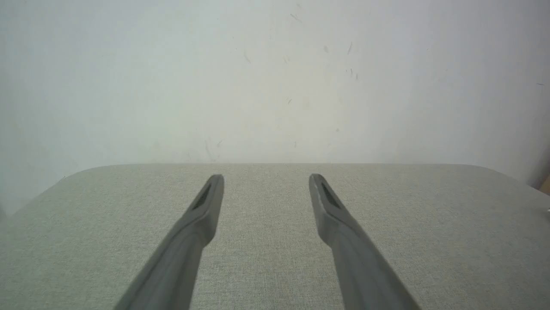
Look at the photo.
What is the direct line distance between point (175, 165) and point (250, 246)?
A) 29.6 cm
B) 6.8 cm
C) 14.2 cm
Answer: A
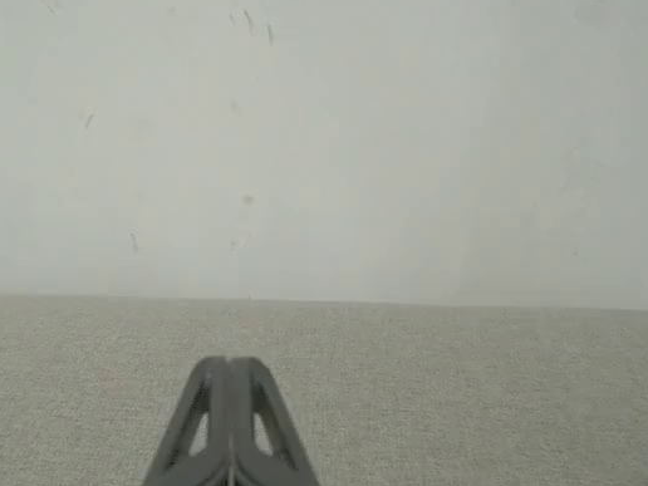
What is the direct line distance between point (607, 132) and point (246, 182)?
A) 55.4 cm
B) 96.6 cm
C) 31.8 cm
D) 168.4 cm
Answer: C
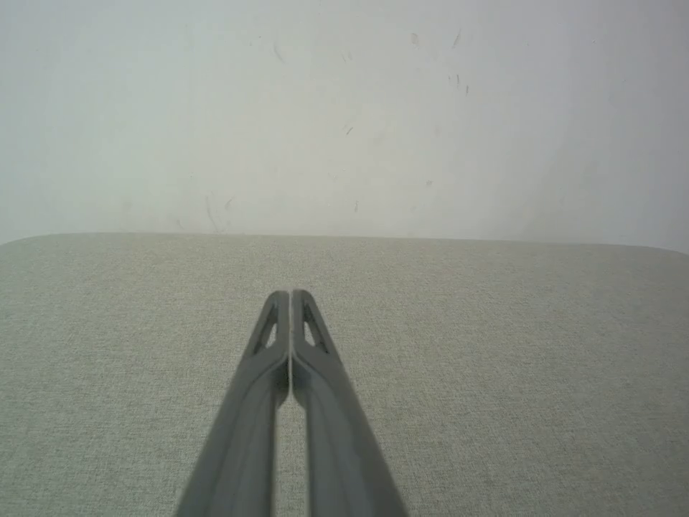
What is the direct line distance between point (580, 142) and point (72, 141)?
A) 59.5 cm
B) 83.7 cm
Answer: B
